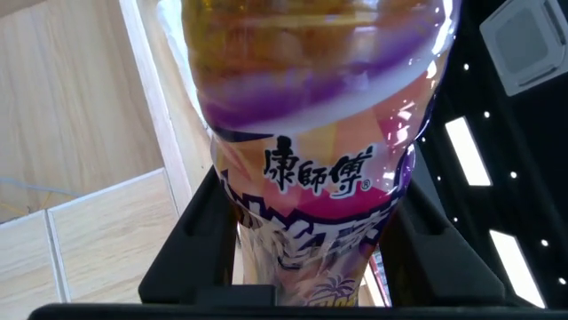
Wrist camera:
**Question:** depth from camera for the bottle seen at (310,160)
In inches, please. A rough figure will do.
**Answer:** 3 inches

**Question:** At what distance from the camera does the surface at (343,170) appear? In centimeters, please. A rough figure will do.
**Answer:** 7 centimeters

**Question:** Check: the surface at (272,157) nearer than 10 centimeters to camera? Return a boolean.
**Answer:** true

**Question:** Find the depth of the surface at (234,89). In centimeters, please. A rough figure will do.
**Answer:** 6 centimeters

